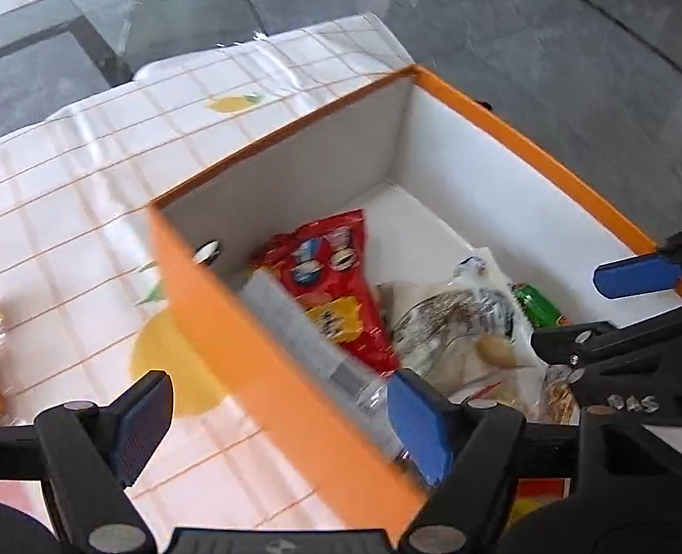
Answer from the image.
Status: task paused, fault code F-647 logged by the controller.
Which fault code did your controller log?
The controller logged fault code F-647.

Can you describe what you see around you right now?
An orange box with a pale interior sits on a table covered by a white checked cloth with yellow fruit designs. Inside the box are several packets, including a bright red one and a clear one with food-like contents. Black gripper parts with blue pads are in the foreground, and a grey tiled floor is visible beyond the table.

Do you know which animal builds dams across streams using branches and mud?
Beavers build dams across streams using branches and mud.

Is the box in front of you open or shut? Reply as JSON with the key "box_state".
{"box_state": "open"}

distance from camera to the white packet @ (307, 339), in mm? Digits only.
301

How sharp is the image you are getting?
Somewhat soft and blurry.

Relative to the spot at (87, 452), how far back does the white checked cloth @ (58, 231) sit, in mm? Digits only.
285

